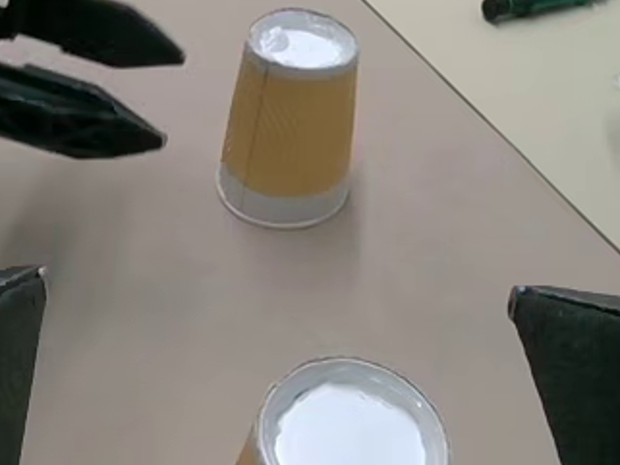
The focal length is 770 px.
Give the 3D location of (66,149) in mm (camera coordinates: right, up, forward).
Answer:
(-90, 31, 276)

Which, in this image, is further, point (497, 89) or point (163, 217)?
point (497, 89)

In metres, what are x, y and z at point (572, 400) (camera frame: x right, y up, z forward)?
(0.030, -0.019, 0.091)

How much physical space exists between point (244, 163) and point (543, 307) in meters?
0.267

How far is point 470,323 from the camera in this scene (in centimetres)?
35.1

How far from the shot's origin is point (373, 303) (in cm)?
35.1

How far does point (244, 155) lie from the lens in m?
0.352

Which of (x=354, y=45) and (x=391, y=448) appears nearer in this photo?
(x=391, y=448)

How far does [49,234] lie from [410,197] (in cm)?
18.8

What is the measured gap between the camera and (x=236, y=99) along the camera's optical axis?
1.140ft

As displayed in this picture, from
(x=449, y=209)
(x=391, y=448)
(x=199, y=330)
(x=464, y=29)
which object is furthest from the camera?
(x=464, y=29)

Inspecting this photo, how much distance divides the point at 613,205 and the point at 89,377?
0.969 ft

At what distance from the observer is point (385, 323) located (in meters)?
0.344

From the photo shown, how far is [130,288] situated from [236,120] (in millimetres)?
91

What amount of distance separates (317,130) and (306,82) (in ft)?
0.083

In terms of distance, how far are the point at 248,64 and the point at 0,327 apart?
271mm

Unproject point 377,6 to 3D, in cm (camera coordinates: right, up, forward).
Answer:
(4.9, 17.0, 58.5)

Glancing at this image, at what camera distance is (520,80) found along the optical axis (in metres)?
0.523

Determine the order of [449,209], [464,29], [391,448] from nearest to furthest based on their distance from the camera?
[391,448], [449,209], [464,29]

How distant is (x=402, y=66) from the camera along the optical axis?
52.1 centimetres

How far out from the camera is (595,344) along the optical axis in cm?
8.7

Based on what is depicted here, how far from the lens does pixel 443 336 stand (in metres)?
0.343

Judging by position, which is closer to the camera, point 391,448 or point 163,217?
point 391,448
